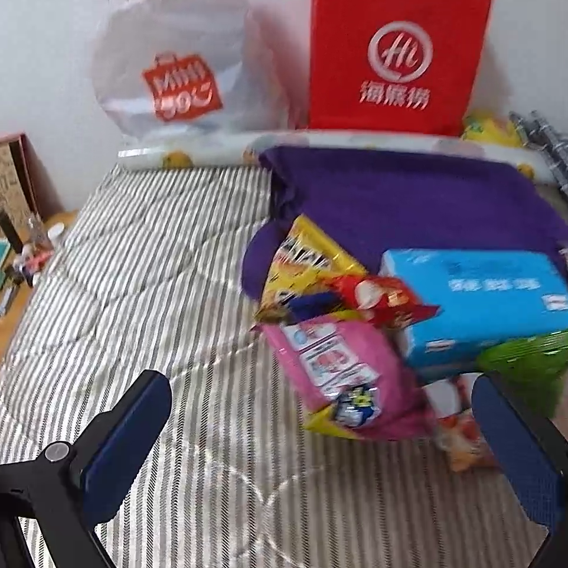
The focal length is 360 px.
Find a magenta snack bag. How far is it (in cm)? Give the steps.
Pixel: (340, 365)
Edges: (302, 400), (397, 356)
Size in the image = √((397 - 302)² + (400 - 356)²) = 105 px
Physical size ≈ 5.8 cm
Distance from the camera = focal length · physical size / size in the image = 360 · 5.8 / 105 = 19.9 cm
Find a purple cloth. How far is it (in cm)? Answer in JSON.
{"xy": [376, 202], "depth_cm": 40.5}
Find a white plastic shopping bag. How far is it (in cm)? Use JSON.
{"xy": [182, 61], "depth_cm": 35.7}
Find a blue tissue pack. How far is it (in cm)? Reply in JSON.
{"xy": [494, 298], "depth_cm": 23.6}
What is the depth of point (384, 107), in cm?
46.6
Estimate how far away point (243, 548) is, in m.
0.162
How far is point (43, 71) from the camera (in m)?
0.434
